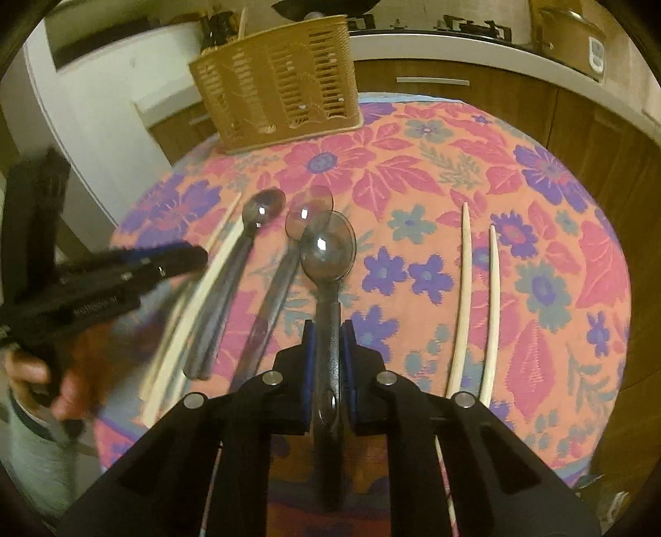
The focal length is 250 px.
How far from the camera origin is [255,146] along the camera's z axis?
286 millimetres

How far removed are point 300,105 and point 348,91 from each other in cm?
5.7

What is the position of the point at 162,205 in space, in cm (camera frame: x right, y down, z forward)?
(-21.3, -8.1, 26.6)

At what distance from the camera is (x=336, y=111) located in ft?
0.828

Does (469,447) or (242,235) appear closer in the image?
(469,447)

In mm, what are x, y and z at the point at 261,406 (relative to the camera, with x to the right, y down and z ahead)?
(-20, 40, 64)

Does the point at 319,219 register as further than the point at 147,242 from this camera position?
No

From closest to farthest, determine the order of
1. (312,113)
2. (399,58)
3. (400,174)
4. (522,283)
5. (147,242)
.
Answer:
1. (522,283)
2. (400,174)
3. (147,242)
4. (312,113)
5. (399,58)

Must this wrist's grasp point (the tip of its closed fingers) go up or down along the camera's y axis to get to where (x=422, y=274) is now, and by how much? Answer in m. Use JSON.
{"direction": "up", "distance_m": 0.033}

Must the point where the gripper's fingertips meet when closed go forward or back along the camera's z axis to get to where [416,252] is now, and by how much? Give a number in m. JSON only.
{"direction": "forward", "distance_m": 0.028}

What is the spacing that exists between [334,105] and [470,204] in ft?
0.611

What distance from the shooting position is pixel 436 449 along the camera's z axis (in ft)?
0.154

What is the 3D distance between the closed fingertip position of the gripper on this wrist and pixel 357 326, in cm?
1.6

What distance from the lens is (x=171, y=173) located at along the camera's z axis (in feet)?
1.051

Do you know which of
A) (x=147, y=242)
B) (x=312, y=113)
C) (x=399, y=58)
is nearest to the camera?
(x=147, y=242)

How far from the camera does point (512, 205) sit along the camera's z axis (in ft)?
0.536

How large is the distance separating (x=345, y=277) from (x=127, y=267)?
5.27 inches

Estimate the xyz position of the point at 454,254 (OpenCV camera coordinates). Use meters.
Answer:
(0.081, -0.009, 0.150)

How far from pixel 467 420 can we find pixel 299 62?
0.304m

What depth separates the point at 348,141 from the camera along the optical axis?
256 millimetres

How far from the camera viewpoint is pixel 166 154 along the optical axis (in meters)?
0.566

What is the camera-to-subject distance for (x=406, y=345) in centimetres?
12.5

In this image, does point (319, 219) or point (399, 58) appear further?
point (399, 58)

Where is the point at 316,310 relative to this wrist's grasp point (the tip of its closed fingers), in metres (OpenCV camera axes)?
(-0.008, -0.014, 0.007)

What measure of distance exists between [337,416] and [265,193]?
0.187 m

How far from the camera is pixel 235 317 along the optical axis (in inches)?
6.06

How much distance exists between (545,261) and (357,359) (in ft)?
0.499
